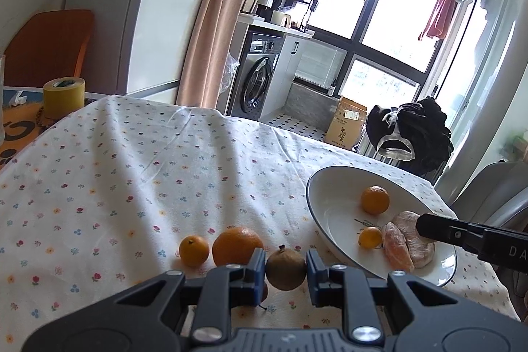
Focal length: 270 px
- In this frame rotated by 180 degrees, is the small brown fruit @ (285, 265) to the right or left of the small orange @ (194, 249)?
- left
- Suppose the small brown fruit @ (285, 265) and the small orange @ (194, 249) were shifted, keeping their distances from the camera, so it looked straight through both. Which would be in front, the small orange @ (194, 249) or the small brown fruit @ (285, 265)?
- the small brown fruit
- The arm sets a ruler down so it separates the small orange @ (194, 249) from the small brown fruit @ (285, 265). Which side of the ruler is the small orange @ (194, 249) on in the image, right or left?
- left
